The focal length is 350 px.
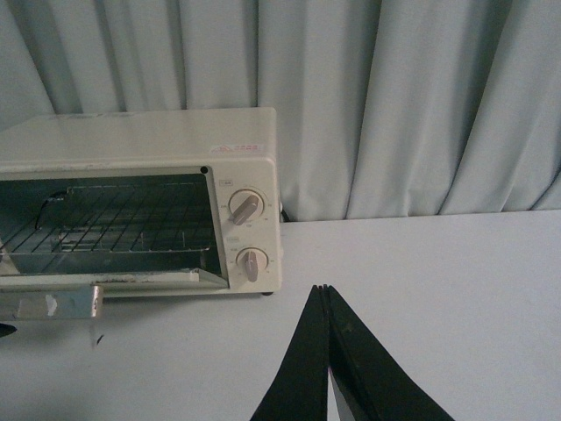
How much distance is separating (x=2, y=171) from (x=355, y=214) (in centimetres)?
48.8

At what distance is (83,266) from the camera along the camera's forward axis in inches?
15.95

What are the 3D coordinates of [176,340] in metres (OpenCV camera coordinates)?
(-0.122, 0.146, 0.404)

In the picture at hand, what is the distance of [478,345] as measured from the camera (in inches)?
15.28

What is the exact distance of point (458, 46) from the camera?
463 mm

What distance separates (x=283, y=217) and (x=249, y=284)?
21.9cm

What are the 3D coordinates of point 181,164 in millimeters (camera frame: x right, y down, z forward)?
(-96, -49, 337)

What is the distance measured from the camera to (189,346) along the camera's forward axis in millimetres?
395

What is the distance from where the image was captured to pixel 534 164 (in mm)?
553

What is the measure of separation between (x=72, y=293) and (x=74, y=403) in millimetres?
149

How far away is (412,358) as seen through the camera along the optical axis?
14.88 inches

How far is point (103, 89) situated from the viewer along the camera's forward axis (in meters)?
0.49

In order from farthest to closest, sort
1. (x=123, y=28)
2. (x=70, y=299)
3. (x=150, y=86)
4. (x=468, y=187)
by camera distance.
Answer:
(x=468, y=187), (x=150, y=86), (x=123, y=28), (x=70, y=299)

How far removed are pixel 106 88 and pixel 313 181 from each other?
1.095ft

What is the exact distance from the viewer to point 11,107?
1.617 feet

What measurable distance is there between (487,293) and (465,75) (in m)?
0.30

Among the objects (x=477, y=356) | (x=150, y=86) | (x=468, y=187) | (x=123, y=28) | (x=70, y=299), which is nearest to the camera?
(x=70, y=299)

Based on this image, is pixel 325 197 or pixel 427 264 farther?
pixel 325 197

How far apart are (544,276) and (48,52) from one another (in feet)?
2.45

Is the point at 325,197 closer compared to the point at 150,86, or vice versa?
the point at 150,86

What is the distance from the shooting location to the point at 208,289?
1.392ft

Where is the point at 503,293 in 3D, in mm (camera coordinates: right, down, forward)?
(293, 103, 456)

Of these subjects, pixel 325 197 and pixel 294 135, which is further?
pixel 325 197
